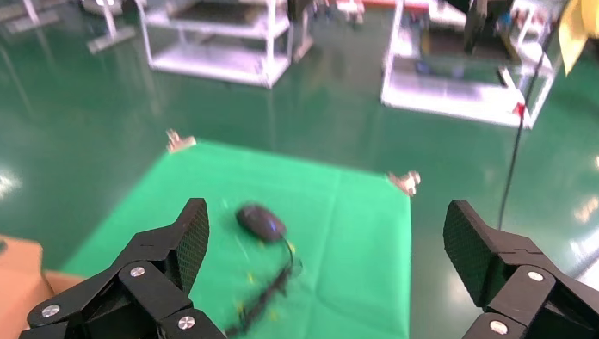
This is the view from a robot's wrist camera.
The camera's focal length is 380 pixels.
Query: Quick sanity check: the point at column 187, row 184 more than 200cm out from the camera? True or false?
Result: false
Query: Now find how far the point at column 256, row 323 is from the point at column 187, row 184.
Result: 34cm
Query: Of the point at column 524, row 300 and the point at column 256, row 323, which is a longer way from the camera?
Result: the point at column 256, row 323
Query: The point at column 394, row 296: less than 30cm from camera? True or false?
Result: false
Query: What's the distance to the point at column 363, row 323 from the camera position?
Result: 57cm
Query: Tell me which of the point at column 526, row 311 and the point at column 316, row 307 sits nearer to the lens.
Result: the point at column 526, row 311
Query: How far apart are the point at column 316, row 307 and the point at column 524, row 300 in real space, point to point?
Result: 53cm
